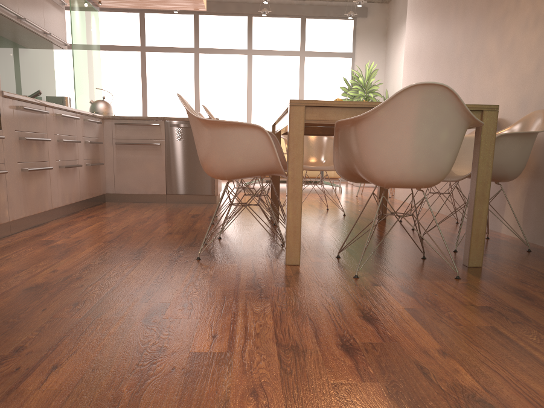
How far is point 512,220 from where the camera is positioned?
3.88 meters

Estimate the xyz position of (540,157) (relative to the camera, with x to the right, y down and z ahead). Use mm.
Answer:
(1768, -300, 3569)

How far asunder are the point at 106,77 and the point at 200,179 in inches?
230

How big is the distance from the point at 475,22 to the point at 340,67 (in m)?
6.15

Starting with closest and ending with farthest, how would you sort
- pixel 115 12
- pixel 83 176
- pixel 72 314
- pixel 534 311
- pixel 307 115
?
1. pixel 72 314
2. pixel 534 311
3. pixel 307 115
4. pixel 83 176
5. pixel 115 12

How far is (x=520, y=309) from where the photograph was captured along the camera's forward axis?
6.51ft

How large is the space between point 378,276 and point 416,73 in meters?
4.43

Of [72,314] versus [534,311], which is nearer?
[72,314]

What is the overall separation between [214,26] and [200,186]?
5798 millimetres

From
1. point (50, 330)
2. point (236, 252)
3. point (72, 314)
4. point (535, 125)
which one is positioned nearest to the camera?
point (50, 330)

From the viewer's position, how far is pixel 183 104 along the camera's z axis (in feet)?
9.20

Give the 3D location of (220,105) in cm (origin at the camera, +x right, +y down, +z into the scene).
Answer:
(-102, -192, 1078)

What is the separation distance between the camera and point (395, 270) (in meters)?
2.63

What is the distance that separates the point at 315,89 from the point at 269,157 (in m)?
8.35

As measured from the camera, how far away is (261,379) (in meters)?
1.30

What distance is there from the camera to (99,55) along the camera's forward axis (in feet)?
27.4

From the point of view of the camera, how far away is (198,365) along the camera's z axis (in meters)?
1.39

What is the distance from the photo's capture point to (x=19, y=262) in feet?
8.62

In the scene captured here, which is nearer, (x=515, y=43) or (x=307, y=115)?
(x=307, y=115)

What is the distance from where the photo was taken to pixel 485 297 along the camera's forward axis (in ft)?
7.06

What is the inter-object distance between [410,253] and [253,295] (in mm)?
1326

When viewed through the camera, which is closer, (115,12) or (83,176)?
(83,176)

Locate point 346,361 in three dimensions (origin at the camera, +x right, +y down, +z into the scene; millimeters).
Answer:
(206, 434, 1437)
